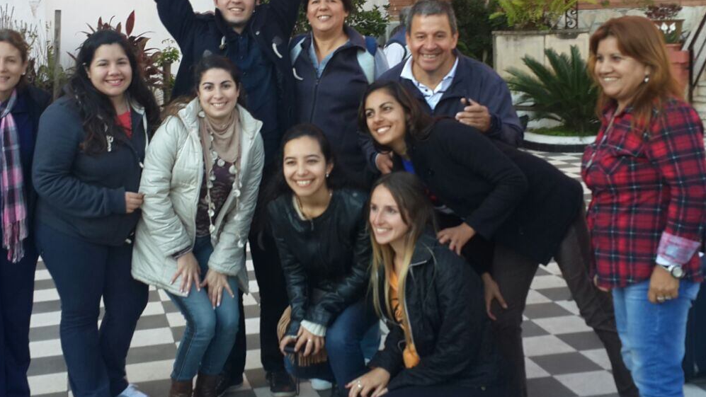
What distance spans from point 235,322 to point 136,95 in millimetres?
1051

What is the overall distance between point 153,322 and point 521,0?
29.3 ft

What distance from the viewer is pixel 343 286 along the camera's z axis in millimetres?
3774

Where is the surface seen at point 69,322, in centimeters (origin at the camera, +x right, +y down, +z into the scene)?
(-116, 51, 387)

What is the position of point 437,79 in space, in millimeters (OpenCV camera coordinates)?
(338, -474, 3772)

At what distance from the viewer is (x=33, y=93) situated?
3.90 m

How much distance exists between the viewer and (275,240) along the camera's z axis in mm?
3887

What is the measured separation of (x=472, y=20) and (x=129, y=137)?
11091mm

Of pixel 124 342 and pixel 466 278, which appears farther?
pixel 124 342

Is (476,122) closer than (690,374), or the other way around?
(476,122)

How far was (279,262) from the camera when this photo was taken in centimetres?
422

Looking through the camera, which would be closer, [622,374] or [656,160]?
[656,160]

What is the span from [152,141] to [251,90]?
564mm

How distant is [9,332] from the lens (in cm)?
398

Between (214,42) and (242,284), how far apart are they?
41.9 inches

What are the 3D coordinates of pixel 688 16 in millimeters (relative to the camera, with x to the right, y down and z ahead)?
(5178, -2812, 14698)

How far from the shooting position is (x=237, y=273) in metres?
4.04

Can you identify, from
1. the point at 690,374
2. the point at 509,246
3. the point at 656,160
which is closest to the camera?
the point at 656,160

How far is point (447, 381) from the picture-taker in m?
3.42

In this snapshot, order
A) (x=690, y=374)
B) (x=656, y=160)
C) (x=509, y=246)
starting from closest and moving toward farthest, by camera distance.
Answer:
(x=656, y=160), (x=509, y=246), (x=690, y=374)

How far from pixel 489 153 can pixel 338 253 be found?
75 centimetres

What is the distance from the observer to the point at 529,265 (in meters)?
3.65

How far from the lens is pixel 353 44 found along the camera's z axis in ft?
13.3
